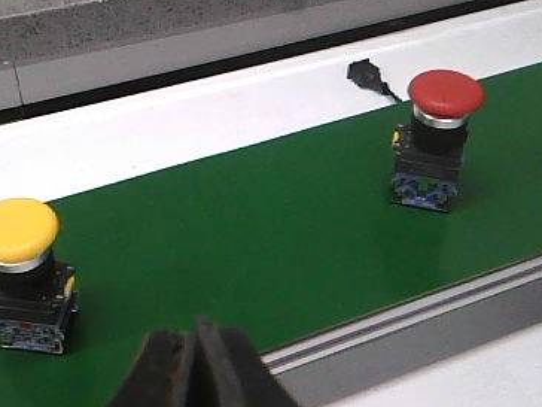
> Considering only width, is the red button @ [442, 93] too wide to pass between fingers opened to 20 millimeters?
yes
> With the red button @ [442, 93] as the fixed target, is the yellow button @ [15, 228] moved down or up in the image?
up
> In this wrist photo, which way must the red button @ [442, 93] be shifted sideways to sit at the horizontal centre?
left
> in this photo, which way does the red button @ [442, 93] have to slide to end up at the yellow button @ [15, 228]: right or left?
left
